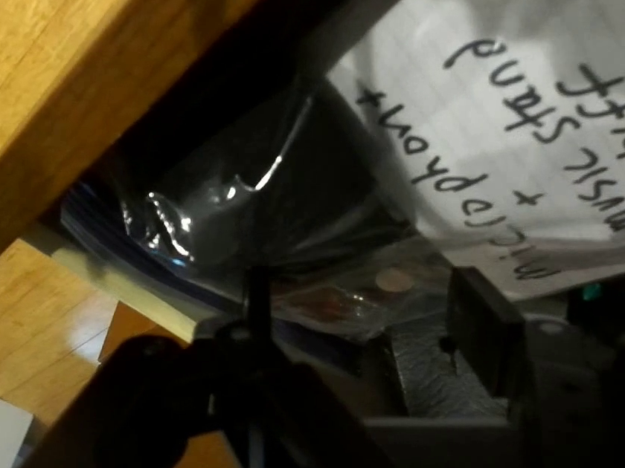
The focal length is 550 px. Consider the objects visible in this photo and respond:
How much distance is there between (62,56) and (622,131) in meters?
1.202

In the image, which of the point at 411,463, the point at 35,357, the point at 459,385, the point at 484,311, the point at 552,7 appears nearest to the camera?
the point at 411,463

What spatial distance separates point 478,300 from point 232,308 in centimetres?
8.6

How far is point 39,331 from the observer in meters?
1.810

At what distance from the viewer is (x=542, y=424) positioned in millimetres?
89

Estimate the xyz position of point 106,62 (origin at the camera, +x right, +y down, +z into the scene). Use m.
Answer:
(-0.039, -0.033, 0.102)

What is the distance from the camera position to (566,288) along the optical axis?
200 millimetres

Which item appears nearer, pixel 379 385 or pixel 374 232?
pixel 374 232

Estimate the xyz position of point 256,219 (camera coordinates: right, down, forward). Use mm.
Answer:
(-16, -4, 154)

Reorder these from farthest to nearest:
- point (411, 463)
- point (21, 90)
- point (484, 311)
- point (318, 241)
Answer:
point (21, 90)
point (318, 241)
point (484, 311)
point (411, 463)

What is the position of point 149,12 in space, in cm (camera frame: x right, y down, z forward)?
(-2.9, -4.0, 9.5)

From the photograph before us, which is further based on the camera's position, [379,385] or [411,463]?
[379,385]

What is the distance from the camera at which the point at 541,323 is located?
0.133 metres

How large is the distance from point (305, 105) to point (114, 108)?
53 mm

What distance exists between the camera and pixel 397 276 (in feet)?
0.644

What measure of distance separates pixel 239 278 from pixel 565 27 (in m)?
0.108

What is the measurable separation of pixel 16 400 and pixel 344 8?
8.183 ft

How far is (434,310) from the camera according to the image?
22.7 centimetres

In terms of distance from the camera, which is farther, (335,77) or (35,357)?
(35,357)

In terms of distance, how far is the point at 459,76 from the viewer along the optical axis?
13.9cm

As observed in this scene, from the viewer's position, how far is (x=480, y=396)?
238 millimetres

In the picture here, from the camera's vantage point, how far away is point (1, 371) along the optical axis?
2012mm

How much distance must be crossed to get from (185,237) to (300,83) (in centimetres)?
5.5
